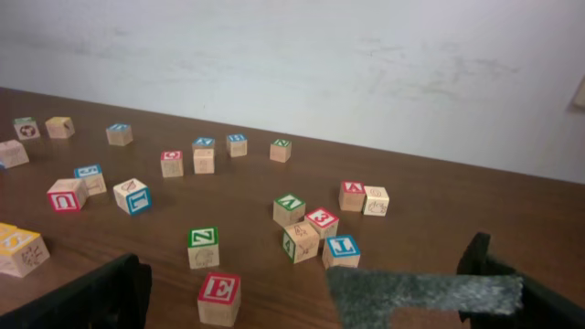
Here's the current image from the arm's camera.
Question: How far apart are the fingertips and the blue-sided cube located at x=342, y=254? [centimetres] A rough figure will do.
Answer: Something like 23 cm.

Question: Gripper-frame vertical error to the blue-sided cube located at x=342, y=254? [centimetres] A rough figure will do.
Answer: Shift 14 cm down.

